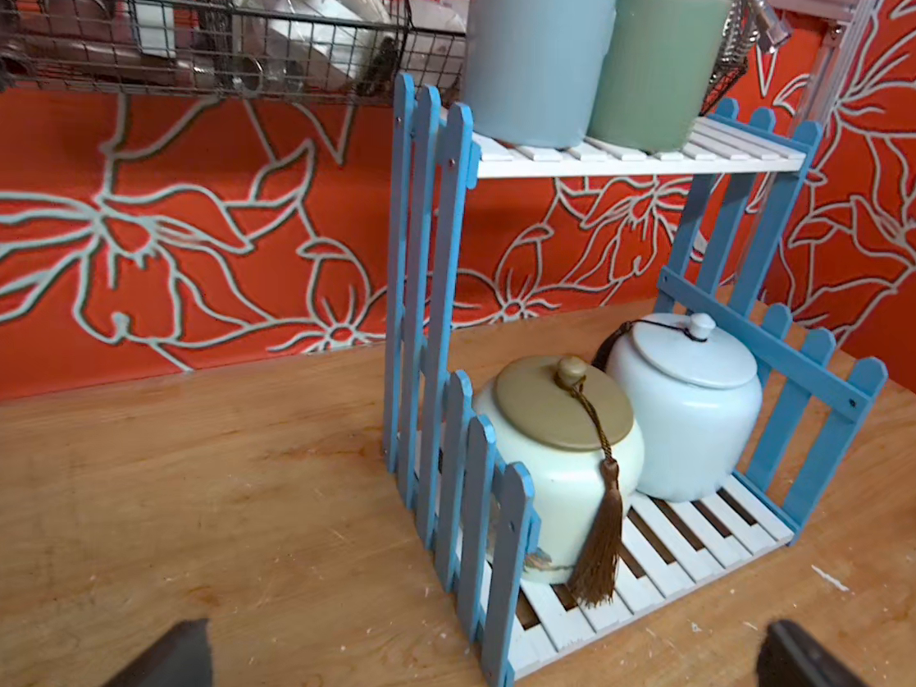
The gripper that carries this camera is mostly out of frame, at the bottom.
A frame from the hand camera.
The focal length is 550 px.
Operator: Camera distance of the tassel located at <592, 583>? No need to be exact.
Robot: ~36 cm
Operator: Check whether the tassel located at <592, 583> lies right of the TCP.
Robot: yes
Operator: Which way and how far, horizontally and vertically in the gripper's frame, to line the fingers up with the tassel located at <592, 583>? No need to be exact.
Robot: right 7 cm; down 21 cm
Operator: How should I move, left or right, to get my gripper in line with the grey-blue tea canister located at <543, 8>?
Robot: right
